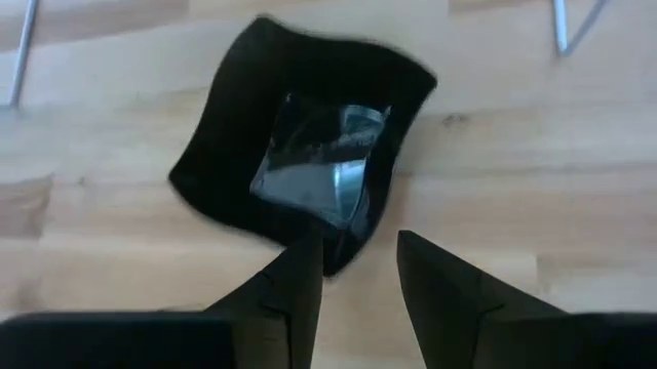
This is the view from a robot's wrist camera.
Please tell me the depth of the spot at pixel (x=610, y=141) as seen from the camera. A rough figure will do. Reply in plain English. The depth of the spot at pixel (x=610, y=141) is 0.13 m.
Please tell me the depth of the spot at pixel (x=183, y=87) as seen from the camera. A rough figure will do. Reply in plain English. The depth of the spot at pixel (x=183, y=87) is 0.19 m.
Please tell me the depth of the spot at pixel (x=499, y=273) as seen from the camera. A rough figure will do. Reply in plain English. The depth of the spot at pixel (x=499, y=273) is 0.13 m.
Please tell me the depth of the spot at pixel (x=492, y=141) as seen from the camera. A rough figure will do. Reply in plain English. The depth of the spot at pixel (x=492, y=141) is 0.14 m.
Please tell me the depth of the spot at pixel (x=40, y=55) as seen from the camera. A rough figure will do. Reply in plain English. The depth of the spot at pixel (x=40, y=55) is 0.23 m.
